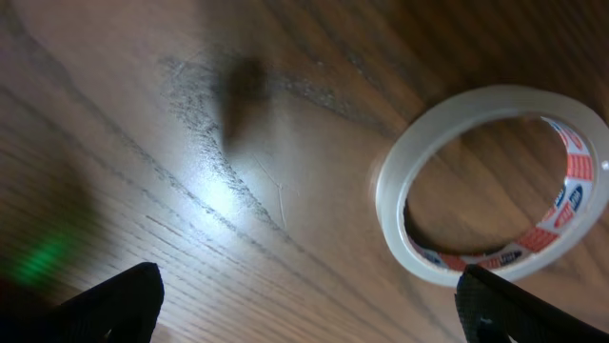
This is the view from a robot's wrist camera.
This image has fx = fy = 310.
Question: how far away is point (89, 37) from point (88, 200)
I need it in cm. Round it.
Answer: ~7 cm

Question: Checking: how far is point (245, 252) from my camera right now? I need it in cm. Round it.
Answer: ~15 cm

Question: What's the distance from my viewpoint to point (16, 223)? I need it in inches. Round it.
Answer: ~6 in

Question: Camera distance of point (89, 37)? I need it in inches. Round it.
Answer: ~4 in

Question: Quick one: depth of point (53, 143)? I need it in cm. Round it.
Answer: ~13 cm

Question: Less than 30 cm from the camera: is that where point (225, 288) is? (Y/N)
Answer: Y

